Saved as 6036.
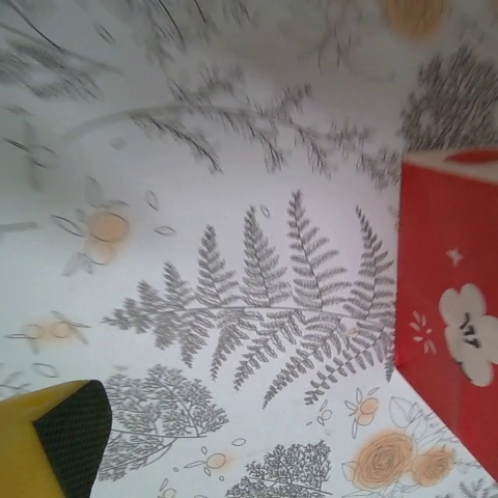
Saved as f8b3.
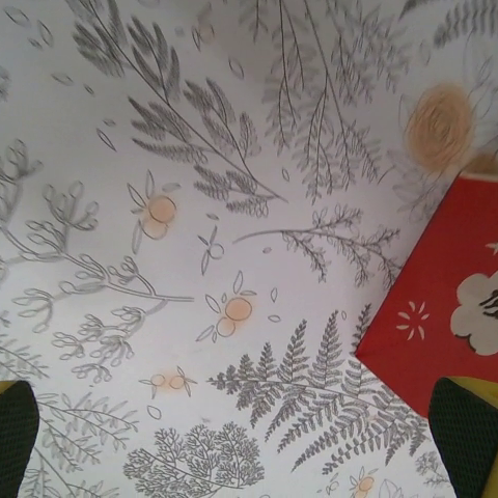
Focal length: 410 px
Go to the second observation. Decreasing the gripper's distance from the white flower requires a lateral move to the right.
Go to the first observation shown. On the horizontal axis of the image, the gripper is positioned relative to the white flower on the left.
